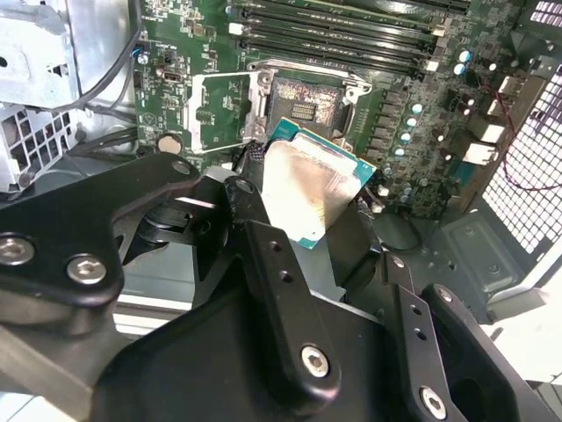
Q1. Camera-wise, pixel (187, 92) or pixel (195, 350), which is closer? Answer in a sentence.
A1. Pixel (195, 350) sits closer.

Q2. Can you estimate how far pixel (215, 189) is from pixel (187, 92)? Tell me briefly.
A2. Looks like 20.7cm.

Q3. Of the two, pixel (215, 189) and pixel (519, 189), which one is farther back? Tell me briefly.
A3. Looks like pixel (519, 189).

Q4. Determine the distance from pixel (214, 259) to pixel (414, 15). Tell me briefly.
A4. 24.6cm

